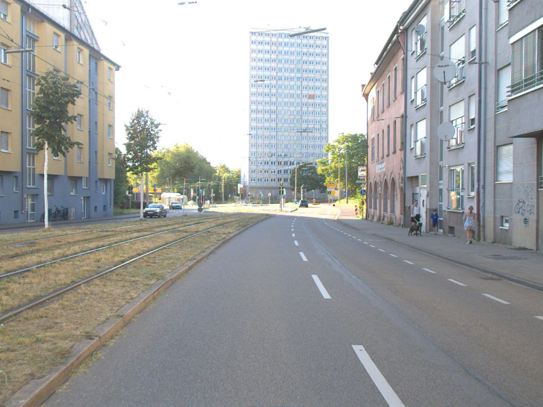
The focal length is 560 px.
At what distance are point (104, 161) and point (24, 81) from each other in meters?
15.7

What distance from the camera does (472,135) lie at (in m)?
23.7

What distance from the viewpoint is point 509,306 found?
354 inches

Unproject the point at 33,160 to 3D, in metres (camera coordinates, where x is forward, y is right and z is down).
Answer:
(42.56, -18.23, -3.14)

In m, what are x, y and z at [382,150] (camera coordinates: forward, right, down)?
(46.23, 9.05, -4.10)

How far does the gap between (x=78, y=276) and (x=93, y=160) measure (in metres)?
46.9

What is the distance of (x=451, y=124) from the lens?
83.1 ft

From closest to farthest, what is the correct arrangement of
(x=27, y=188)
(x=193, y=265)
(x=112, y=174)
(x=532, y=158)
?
1. (x=193, y=265)
2. (x=532, y=158)
3. (x=27, y=188)
4. (x=112, y=174)

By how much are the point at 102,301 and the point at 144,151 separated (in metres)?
34.4

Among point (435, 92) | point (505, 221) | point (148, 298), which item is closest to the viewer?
point (148, 298)

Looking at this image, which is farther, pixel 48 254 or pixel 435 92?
pixel 435 92

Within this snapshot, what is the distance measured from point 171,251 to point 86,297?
7.36 m

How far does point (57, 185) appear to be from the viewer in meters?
46.4

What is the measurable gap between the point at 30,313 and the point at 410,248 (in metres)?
16.1

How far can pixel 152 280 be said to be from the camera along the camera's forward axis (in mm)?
9875

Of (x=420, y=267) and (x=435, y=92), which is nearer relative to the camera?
(x=420, y=267)

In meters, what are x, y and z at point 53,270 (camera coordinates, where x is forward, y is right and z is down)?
(10.63, -4.16, 1.21)

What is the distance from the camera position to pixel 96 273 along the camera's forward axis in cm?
1049

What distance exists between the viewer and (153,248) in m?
16.0

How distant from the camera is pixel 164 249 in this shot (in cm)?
1568

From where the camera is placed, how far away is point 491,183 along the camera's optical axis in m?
21.7

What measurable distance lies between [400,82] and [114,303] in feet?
109

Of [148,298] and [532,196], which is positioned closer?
[148,298]
